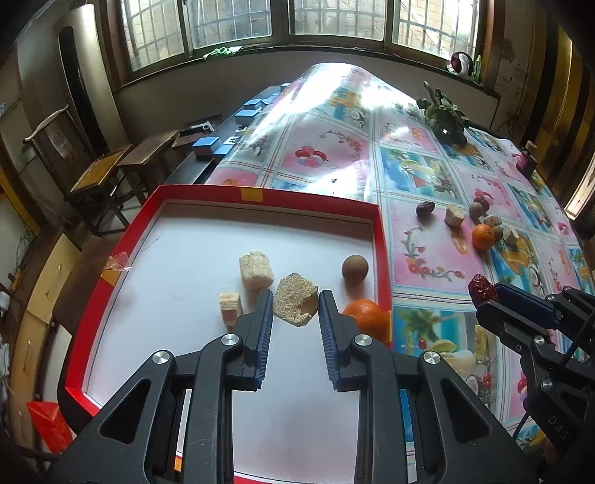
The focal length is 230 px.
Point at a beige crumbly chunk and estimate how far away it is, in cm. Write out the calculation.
Pixel: (294, 303)
Endpoints: (285, 321), (307, 279)
Size in the image = √((307 - 285)² + (321 - 279)²) = 47 px
Actual size ≈ 2.5 cm
Depth = focal length · actual size / size in the image = 230 · 2.5 / 47 = 12.2 cm
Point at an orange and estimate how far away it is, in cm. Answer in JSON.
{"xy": [365, 315], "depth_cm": 15.0}
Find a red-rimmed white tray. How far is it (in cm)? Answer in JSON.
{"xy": [260, 194], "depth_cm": 24.1}
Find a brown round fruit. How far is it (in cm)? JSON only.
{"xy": [354, 264], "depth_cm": 19.1}
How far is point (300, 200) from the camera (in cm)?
23.9
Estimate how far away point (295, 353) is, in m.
0.16
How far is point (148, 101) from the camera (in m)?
1.16
